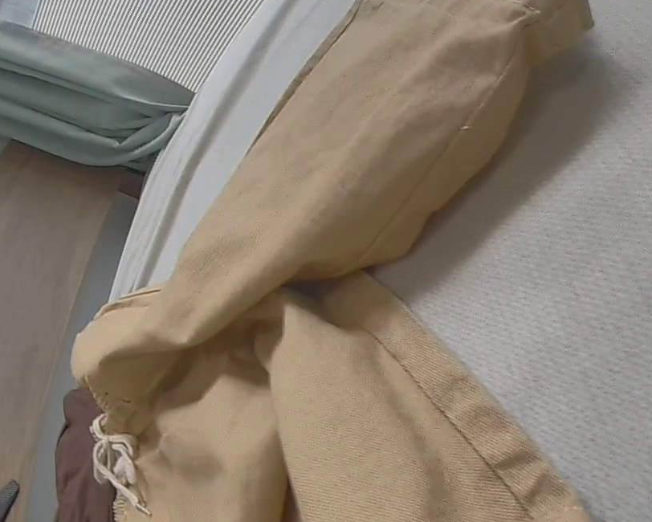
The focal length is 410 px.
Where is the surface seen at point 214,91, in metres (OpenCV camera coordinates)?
(-0.234, -0.361, 0.873)

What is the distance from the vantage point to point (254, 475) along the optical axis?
0.470 feet

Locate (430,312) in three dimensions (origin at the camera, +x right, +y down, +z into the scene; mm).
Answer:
(34, 16, 132)

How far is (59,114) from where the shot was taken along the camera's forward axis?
1123 millimetres

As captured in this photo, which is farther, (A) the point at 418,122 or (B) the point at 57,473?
(B) the point at 57,473

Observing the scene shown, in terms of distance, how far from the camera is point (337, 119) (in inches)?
7.66

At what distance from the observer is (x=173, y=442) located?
206 mm

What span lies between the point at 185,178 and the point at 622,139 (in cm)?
58.2

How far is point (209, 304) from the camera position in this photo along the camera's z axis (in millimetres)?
190

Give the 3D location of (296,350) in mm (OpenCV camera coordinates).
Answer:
(-10, 30, 139)

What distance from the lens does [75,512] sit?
1.268ft

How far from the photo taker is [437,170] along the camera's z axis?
0.127m

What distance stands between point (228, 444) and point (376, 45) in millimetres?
201

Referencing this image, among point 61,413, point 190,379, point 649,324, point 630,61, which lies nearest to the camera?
point 649,324

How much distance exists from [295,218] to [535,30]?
9.7 centimetres

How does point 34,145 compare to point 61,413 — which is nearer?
point 61,413

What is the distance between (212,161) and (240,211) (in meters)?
0.329

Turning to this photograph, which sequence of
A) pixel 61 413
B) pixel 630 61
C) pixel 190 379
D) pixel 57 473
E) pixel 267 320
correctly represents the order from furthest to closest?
pixel 61 413, pixel 57 473, pixel 190 379, pixel 267 320, pixel 630 61

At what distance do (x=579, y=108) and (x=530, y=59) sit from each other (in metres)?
0.021

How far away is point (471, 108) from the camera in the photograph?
11.5 centimetres

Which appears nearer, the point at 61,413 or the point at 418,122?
the point at 418,122

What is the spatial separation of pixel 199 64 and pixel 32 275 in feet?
2.489

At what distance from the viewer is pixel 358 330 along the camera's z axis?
14.6 centimetres
